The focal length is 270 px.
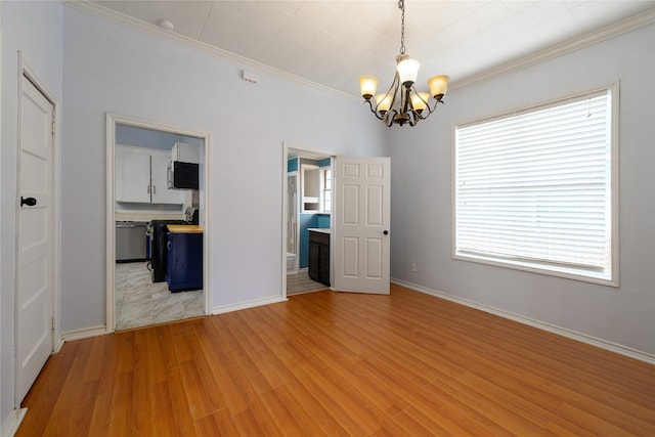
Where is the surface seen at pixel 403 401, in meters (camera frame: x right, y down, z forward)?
(0.50, 1.20, 1.75)

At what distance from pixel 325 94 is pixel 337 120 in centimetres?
40

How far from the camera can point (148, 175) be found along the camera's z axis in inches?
247

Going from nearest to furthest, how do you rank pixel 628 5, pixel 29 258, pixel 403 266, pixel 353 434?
pixel 353 434 → pixel 29 258 → pixel 628 5 → pixel 403 266

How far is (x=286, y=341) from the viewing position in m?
2.55

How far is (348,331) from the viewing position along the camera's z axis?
2.78 m

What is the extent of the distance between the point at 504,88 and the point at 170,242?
4.90m

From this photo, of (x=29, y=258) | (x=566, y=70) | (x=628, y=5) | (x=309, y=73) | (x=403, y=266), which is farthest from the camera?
(x=403, y=266)

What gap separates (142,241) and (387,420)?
6.44 metres

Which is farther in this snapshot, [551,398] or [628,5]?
[628,5]

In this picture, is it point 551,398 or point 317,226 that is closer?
point 551,398

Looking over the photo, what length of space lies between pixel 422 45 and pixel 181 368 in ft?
12.4

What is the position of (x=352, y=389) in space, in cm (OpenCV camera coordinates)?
(17, 119, 187)

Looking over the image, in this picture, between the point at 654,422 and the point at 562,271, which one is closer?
the point at 654,422

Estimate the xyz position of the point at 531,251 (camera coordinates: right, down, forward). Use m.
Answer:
(2.34, 0.37, 3.07)

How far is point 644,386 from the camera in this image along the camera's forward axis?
1.97m

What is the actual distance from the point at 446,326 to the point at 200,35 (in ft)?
13.4

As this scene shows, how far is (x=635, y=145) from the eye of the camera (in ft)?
7.84

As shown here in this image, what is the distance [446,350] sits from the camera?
7.96 feet

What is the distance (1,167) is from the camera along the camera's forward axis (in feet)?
4.60

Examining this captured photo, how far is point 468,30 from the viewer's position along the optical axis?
263 cm

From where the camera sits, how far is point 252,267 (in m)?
3.43

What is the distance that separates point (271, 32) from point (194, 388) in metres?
3.20
